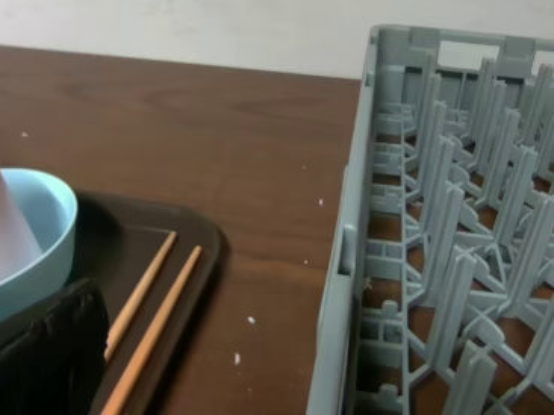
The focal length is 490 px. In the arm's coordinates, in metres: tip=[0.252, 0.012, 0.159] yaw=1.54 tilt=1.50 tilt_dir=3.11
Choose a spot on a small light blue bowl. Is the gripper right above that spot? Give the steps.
Small light blue bowl: at (43, 194)
Where the gripper would land: below the picture
Gap right in the picture ~ -0.185 m
Gap up in the picture ~ 0.192 m
Picture right, in the arm's axes = (cos(yaw), sin(yaw)) = (cos(1.54), sin(1.54)) = (0.031, 1.000)
Picture up, in the arm's axes = (-sin(yaw), cos(yaw)) = (-1.000, 0.031)
Move = gap right * picture right + gap up * picture up = -0.185 * (0.031, 1.000) + 0.192 * (-1.000, 0.031) = (-0.198, -0.179) m
Goal = tip + move = (0.252, 0.012) + (-0.198, -0.179) = (0.054, -0.167) m
Length of the move = sqrt((-0.198)**2 + (-0.179)**2) = 0.267 m
Lined up (within 0.02 m)? 0.267 >= 0.02, so no
